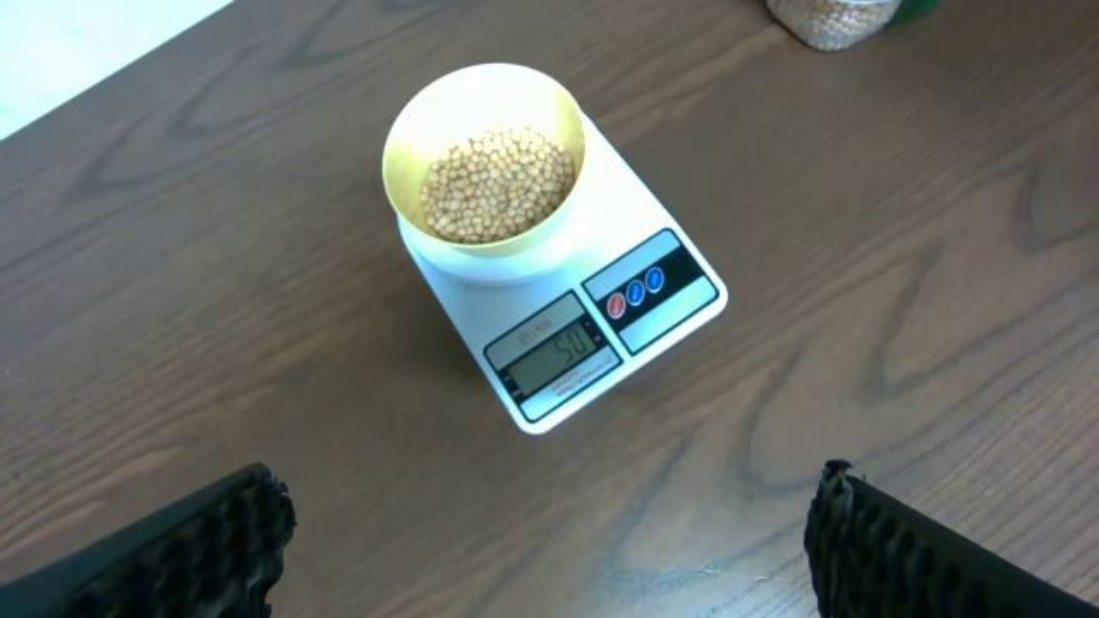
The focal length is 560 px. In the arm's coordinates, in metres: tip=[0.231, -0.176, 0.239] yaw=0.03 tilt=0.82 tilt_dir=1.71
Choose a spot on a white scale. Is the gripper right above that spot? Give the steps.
White scale: at (567, 325)
Where the gripper would land: (601, 515)
Gap right in the picture ≈ -0.017 m
Gap up in the picture ≈ 0.109 m
Picture right, in the arm's axes = (cos(yaw), sin(yaw)) = (cos(0.03), sin(0.03)) = (1.000, 0.030)
Picture up, in the arm's axes = (-sin(yaw), cos(yaw)) = (-0.030, 1.000)
Move = gap right × picture right + gap up × picture up = -0.017 × (1.000, 0.030) + 0.109 × (-0.030, 1.000) = (-0.020, 0.108) m
Target = tip + move = (0.231, -0.176) + (-0.020, 0.108) = (0.211, -0.068) m
Distance to move = √((-0.020)² + 0.108²) = 0.110 m
Lined up (within 0.02 m)? 0.110 ≥ 0.02, so no
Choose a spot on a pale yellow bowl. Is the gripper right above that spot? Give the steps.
Pale yellow bowl: at (493, 96)
Where the gripper would land: (601, 515)
Gap right in the picture ≈ -0.057 m
Gap up in the picture ≈ 0.241 m
Picture right, in the arm's axes = (cos(yaw), sin(yaw)) = (cos(0.03), sin(0.03)) = (1.000, 0.030)
Picture up, in the arm's axes = (-sin(yaw), cos(yaw)) = (-0.030, 1.000)
Move = gap right × picture right + gap up × picture up = -0.057 × (1.000, 0.030) + 0.241 × (-0.030, 1.000) = (-0.064, 0.239) m
Target = tip + move = (0.231, -0.176) + (-0.064, 0.239) = (0.167, 0.063) m
Distance to move = √((-0.064)² + 0.239²) = 0.247 m
Lined up (within 0.02 m)? 0.247 ≥ 0.02, so no
